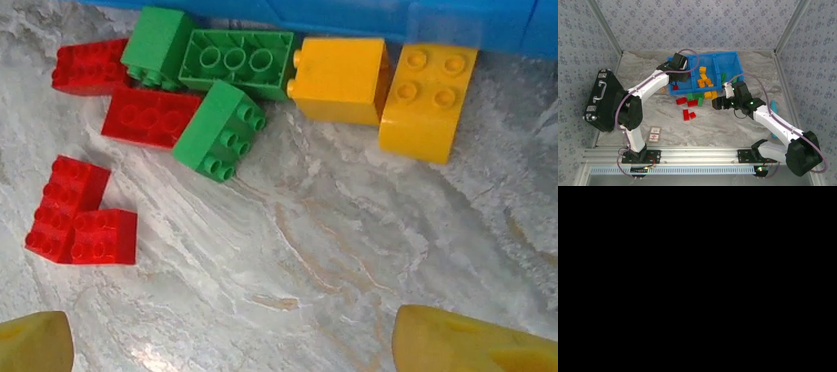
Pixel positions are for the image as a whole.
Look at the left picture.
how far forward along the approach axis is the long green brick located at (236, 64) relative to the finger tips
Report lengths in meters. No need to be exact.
0.18 meters

